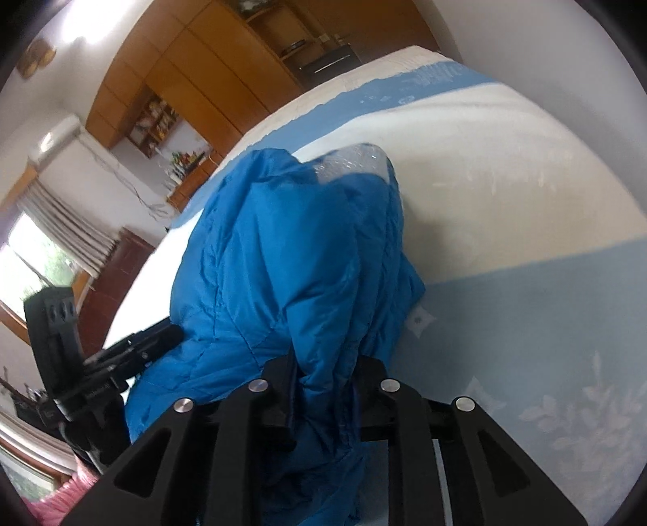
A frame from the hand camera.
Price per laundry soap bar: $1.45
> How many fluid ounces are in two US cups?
Two US cups hold 16 fluid ounces.
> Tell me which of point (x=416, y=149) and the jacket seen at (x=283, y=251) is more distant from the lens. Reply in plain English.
I'd go with point (x=416, y=149).
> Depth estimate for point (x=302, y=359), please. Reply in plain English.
Point (x=302, y=359) sits about 93 mm away.
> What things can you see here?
Gripper, blue puffy fabric, bed, wooden cabinets, shelves, window, curtain
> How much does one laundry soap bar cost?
$1.45
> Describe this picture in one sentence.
A black gripper is holding a bundled blue puffy item over a bed with a white and blue cover, in a room with wooden cabinets and a window.
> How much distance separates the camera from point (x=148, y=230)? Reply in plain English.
Point (x=148, y=230) sits about 2489 mm away.
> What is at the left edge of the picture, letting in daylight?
A window
